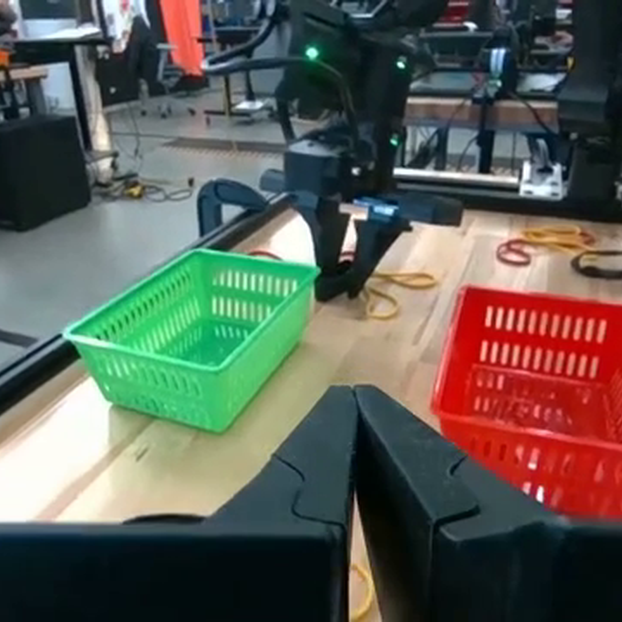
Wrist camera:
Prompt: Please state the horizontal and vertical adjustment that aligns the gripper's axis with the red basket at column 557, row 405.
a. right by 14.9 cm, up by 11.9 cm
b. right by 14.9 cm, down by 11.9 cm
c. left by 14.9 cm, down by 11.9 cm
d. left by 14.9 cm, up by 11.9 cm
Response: b. right by 14.9 cm, down by 11.9 cm

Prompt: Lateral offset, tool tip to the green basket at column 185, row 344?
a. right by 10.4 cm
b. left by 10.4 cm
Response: b. left by 10.4 cm

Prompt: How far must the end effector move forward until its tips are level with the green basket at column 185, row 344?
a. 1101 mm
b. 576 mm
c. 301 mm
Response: c. 301 mm

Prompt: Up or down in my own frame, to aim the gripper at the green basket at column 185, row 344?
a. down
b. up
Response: a. down

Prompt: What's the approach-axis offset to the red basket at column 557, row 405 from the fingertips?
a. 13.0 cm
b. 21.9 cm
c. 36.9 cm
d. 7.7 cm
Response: b. 21.9 cm

